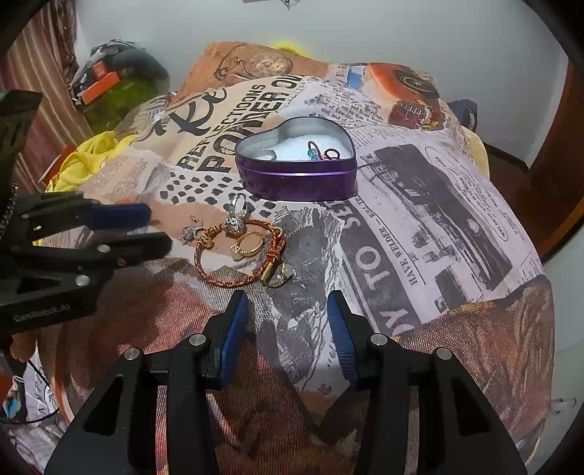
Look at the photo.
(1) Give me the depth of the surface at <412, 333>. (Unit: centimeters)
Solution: 9.8 cm from the camera.
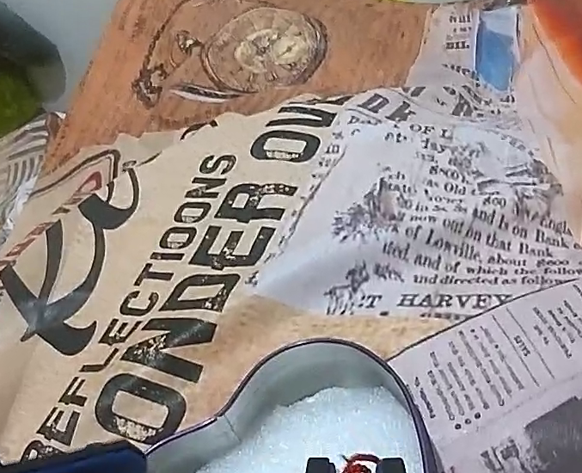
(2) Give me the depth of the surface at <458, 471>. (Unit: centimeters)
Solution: 15.3 cm from the camera.
